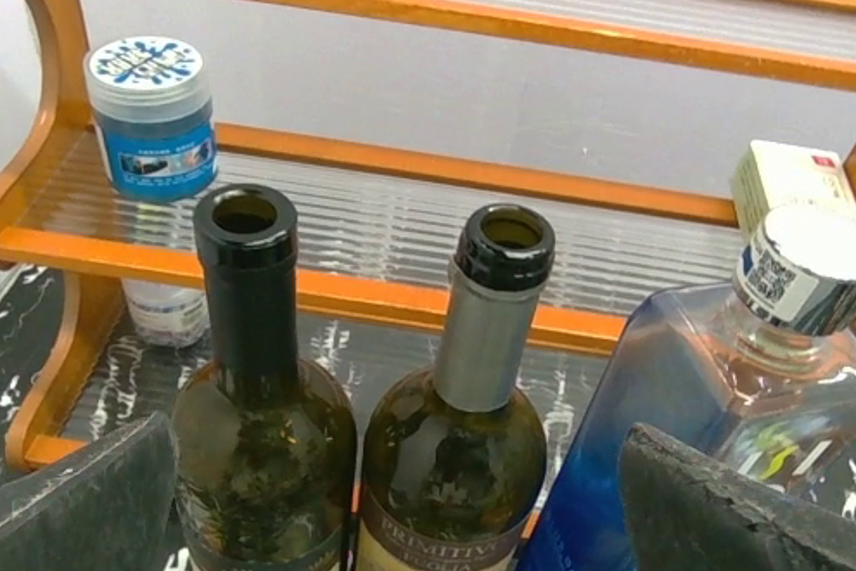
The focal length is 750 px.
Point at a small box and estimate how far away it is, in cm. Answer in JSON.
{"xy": [785, 173], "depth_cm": 43.9}
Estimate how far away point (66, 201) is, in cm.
41.9
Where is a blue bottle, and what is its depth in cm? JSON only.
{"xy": [739, 369], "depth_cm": 21.2}
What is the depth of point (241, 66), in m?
0.611
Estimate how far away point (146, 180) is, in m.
0.415
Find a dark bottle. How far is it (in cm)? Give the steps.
Pixel: (455, 433)
Endpoints: (365, 434), (544, 452)
Span in pixels = sqrt((544 - 365)^2 + (452 - 434)^2) = 180 px
Actual span ≈ 6.8 cm
Depth = focal length * actual span / span in pixels = 750 * 6.8 / 180 = 28.3 cm
